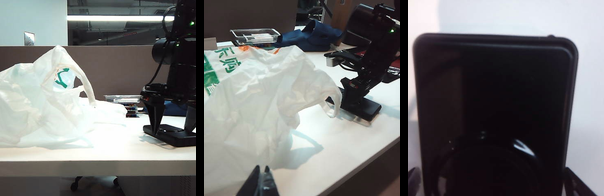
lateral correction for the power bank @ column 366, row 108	21.4 cm to the right.
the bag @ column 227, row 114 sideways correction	5.4 cm to the left.
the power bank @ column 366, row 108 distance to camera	44.5 cm.
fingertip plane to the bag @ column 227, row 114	11.9 cm.
